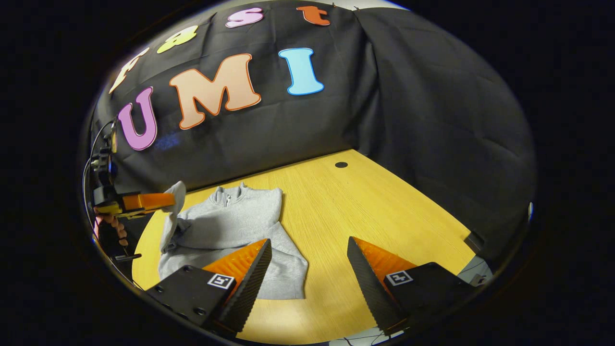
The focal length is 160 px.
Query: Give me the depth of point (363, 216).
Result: 36.8cm
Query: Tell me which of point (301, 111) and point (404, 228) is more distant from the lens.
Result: Point (301, 111)
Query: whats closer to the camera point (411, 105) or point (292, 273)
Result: Point (292, 273)
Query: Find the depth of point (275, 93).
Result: 55.3cm
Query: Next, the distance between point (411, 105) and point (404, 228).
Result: 71.1cm
